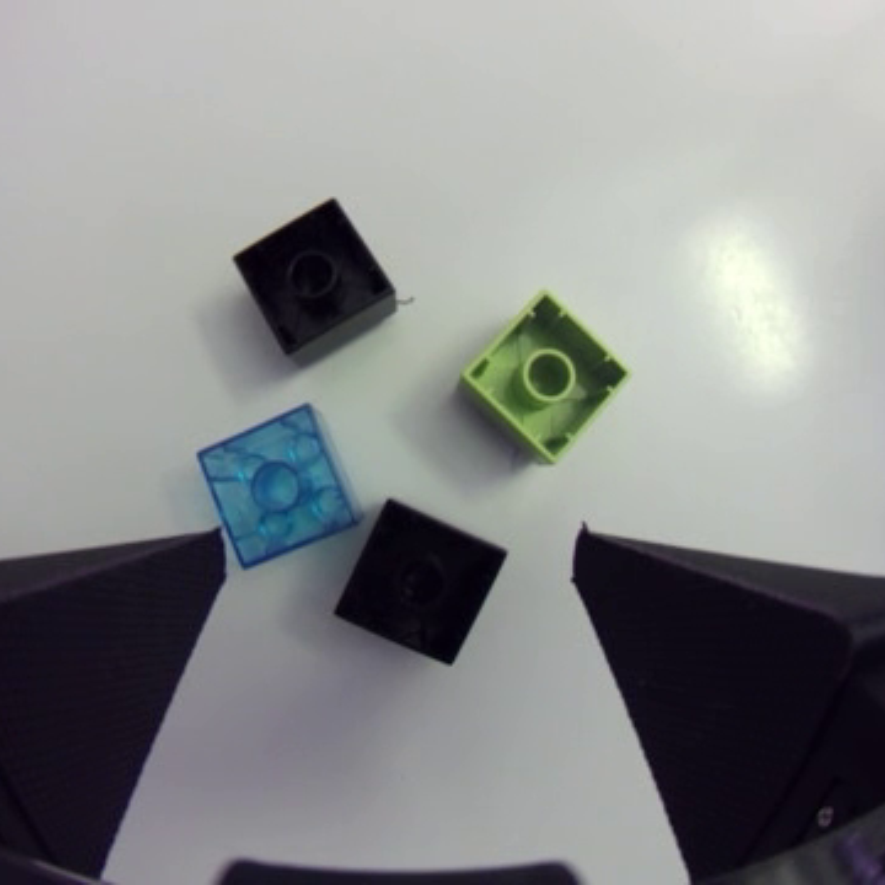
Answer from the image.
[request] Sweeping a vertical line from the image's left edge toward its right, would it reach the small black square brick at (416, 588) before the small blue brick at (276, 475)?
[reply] No.
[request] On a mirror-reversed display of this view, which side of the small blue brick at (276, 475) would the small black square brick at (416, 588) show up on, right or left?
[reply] Left.
